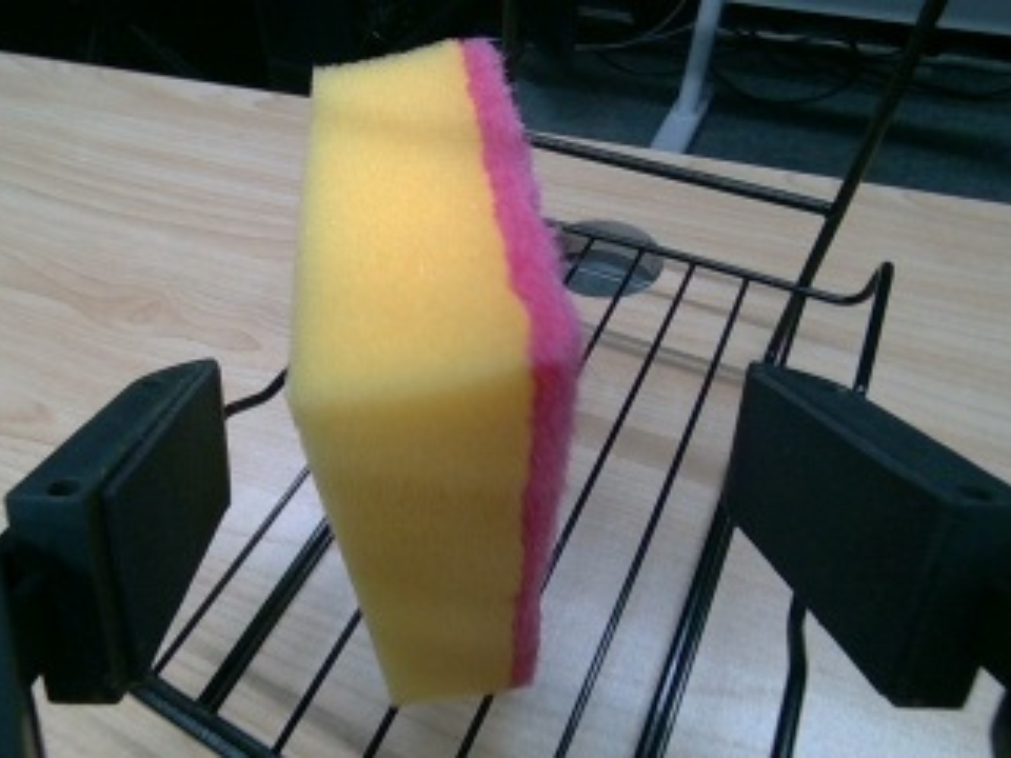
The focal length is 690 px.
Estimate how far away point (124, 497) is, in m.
0.069
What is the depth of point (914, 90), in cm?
148.7
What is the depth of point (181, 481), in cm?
8.3
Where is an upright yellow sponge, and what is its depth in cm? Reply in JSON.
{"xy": [434, 364], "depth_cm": 6.7}
